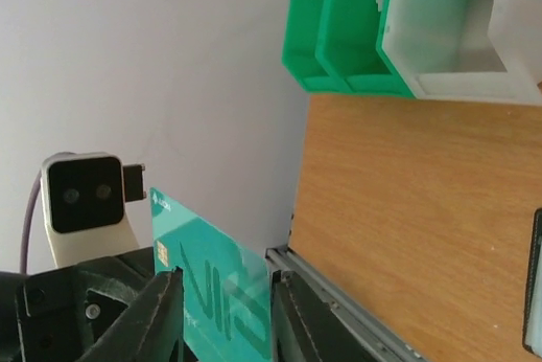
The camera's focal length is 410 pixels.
does the gripper's pointing line pass within 2 centimeters of the teal card at (226, 277)
(Y/N)

Y

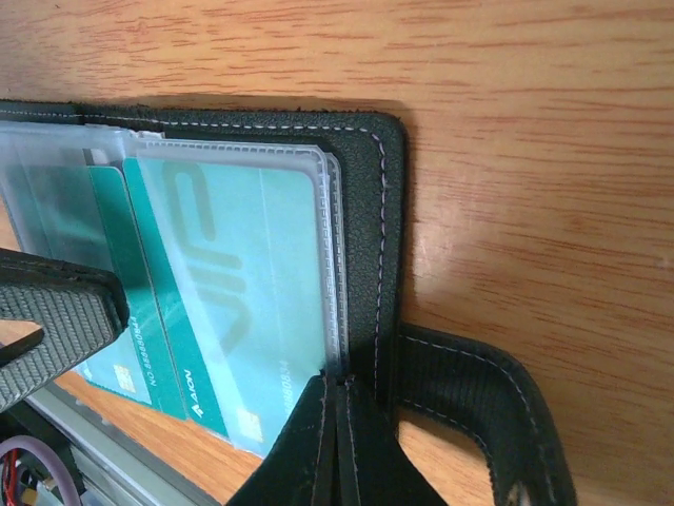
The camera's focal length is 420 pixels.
does the gripper's pointing line pass within 2 centimeters of the teal credit card at (235, 271)
(Y/N)

N

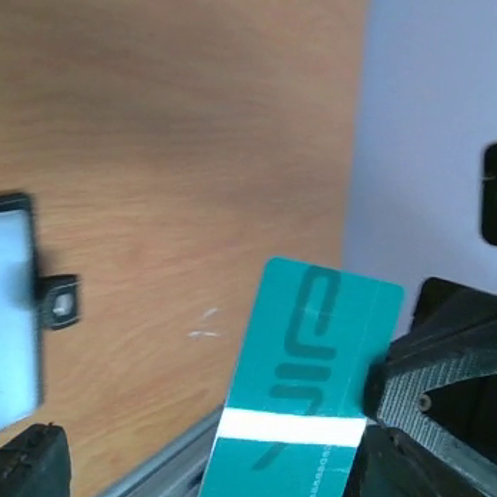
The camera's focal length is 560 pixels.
does the gripper's pointing line pass within 1.3 centimeters of the teal card at (322, 322)
(Y/N)

N

